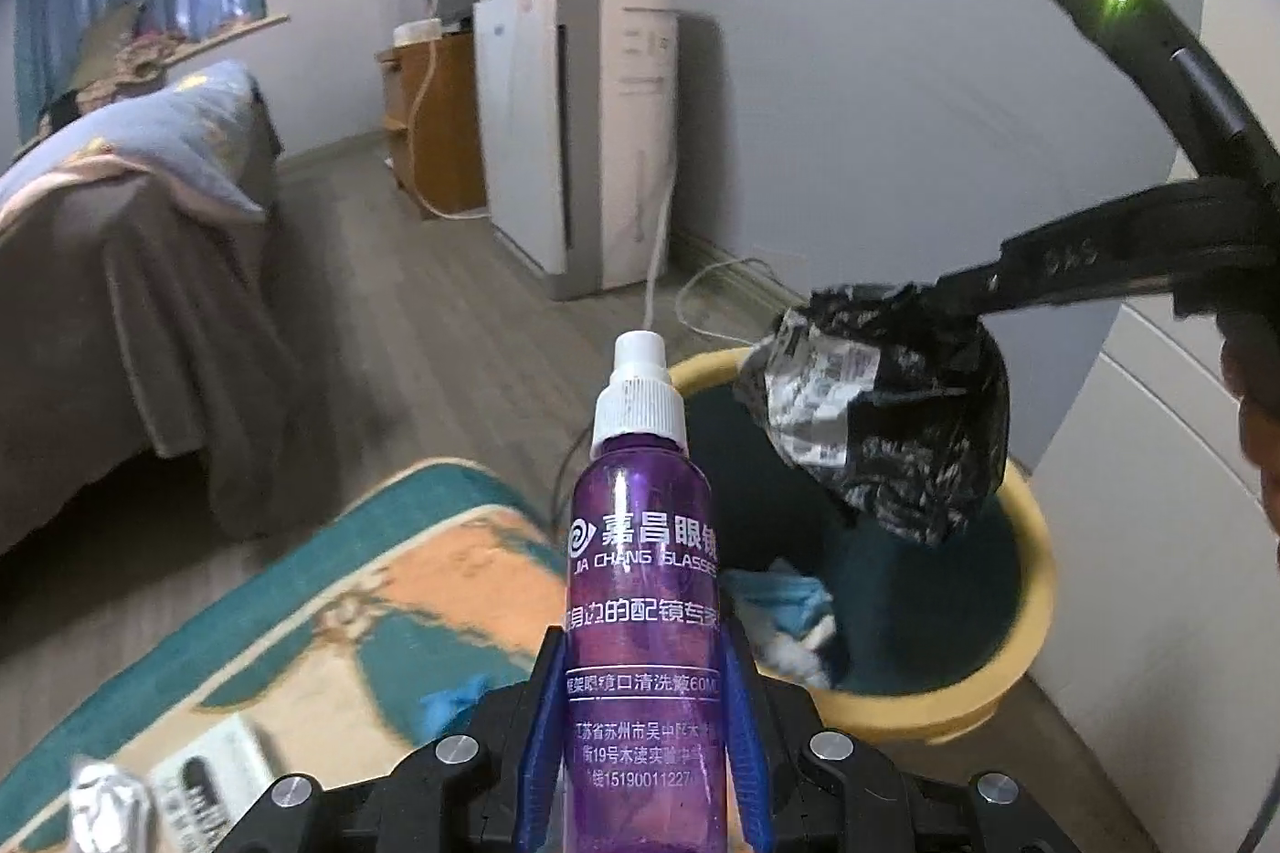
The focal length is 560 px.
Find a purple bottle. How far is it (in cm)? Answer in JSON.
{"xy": [644, 743], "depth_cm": 9.0}
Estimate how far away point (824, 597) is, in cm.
43.6
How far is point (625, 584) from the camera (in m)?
0.103
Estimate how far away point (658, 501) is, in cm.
11.1
